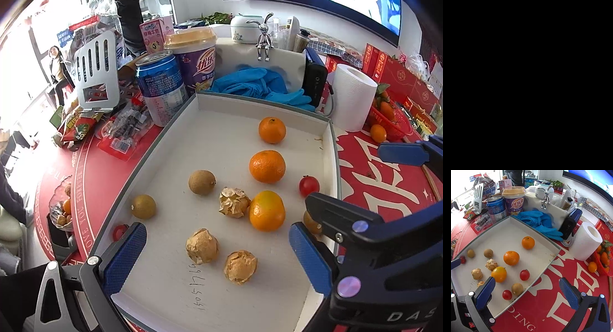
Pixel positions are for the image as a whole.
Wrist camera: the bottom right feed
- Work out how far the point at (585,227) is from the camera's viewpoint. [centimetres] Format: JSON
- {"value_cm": 15.9}
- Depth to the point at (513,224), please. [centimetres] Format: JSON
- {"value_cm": 26.3}
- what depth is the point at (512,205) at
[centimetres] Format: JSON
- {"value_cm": 21.6}
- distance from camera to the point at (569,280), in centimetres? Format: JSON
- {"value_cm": 18.3}
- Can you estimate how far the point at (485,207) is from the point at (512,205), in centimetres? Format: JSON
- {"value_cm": 20.7}
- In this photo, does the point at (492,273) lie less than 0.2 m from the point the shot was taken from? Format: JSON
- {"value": true}
